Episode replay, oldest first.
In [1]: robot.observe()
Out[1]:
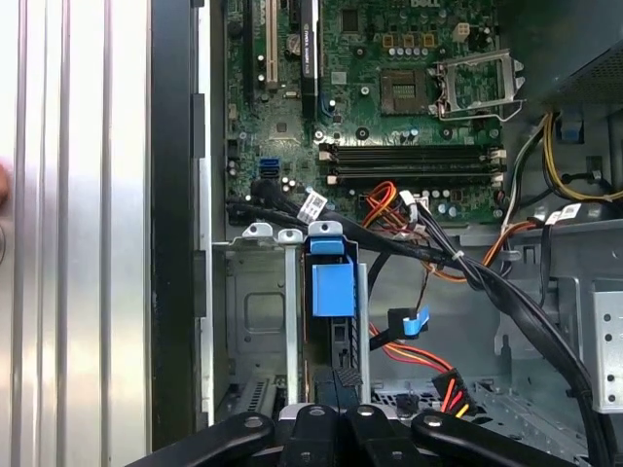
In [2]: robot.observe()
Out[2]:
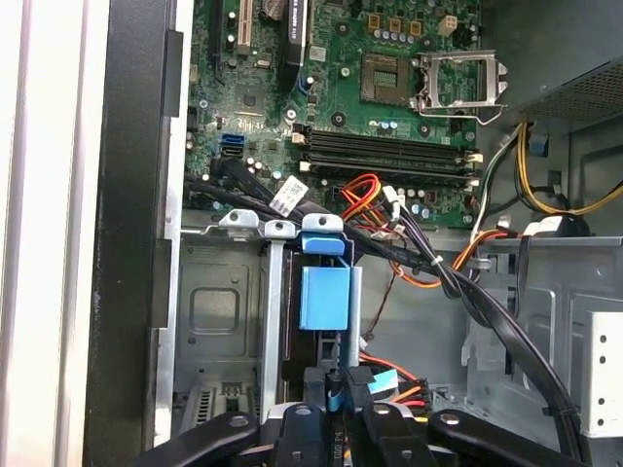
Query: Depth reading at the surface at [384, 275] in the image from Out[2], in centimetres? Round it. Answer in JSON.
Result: {"estimate_cm": 33}
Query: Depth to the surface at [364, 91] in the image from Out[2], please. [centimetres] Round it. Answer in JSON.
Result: {"estimate_cm": 31}
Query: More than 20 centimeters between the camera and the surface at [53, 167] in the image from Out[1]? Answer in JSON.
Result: {"estimate": true}
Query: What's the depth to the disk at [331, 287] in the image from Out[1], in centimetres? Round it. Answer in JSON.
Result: {"estimate_cm": 20}
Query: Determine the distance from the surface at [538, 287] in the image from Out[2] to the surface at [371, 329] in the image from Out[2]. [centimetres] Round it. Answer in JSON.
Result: {"estimate_cm": 13}
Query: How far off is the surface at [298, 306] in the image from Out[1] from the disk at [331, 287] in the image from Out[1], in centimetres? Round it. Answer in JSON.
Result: {"estimate_cm": 2}
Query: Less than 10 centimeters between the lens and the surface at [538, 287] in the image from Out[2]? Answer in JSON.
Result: {"estimate": false}
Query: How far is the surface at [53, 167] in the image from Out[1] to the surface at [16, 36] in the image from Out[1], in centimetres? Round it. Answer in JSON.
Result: {"estimate_cm": 13}
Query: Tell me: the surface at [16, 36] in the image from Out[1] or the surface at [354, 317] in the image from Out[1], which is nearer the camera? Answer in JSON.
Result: {"estimate": "surface at [354, 317] in the image from Out[1]"}
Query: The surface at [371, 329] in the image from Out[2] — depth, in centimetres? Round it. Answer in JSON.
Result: {"estimate_cm": 33}
